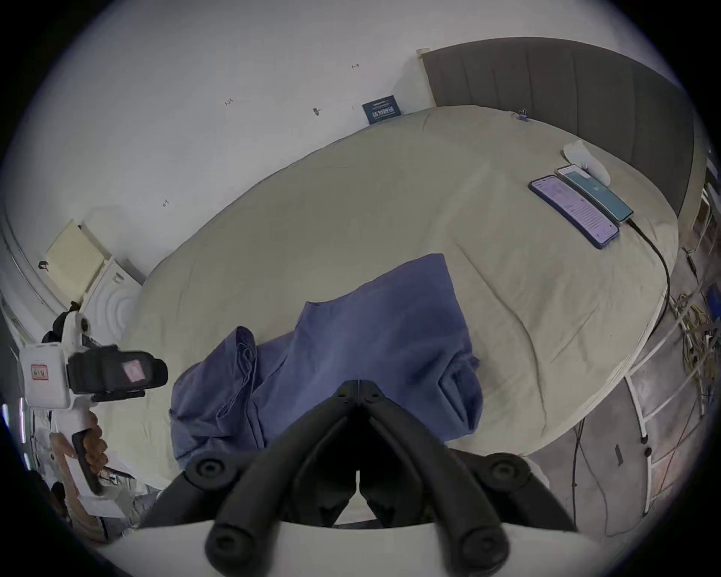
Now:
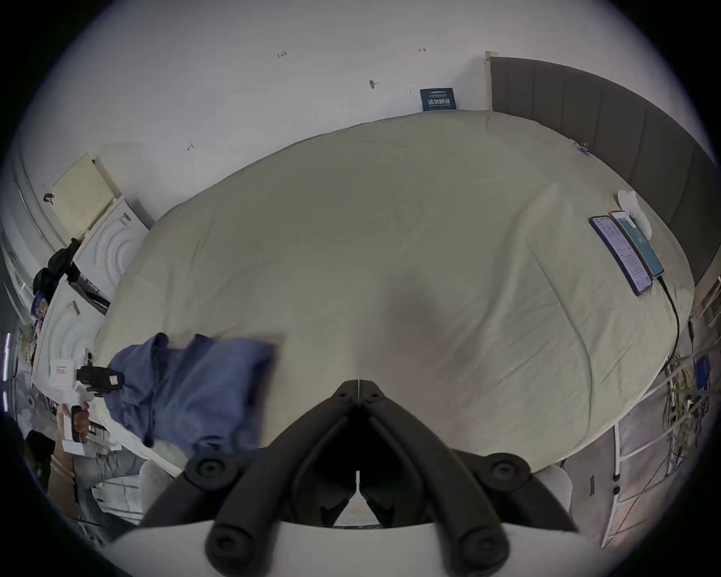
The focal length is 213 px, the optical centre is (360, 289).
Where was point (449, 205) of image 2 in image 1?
[373, 214]
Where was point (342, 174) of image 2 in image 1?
[290, 207]
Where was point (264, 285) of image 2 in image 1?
[229, 318]
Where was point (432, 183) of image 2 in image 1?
[360, 197]
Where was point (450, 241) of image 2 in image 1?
[370, 248]
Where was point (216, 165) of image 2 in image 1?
[193, 215]
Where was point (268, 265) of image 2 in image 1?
[232, 301]
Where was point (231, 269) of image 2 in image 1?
[207, 309]
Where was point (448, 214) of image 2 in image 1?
[371, 223]
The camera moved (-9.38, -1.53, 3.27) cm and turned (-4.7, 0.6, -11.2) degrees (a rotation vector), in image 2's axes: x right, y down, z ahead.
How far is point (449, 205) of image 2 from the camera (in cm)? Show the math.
Match in image 1: (373, 214)
Lens distortion: too large to triangulate
Depth ≈ 29.7 cm
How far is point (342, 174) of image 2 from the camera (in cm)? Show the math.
Match in image 1: (290, 207)
Lens distortion: too large to triangulate
Depth ≈ 43.9 cm
